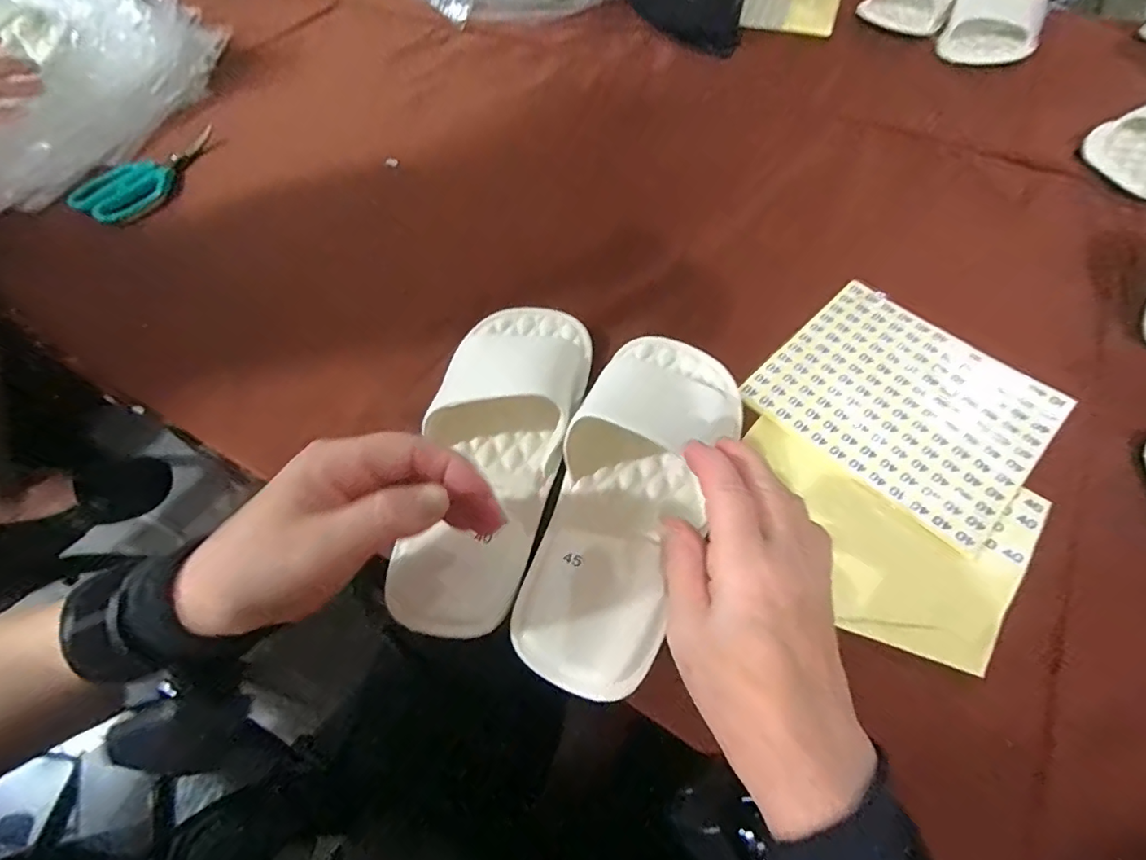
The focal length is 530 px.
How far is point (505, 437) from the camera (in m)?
0.302
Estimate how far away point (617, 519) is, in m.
0.282
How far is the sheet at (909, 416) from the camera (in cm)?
37.0
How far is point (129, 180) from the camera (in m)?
0.523
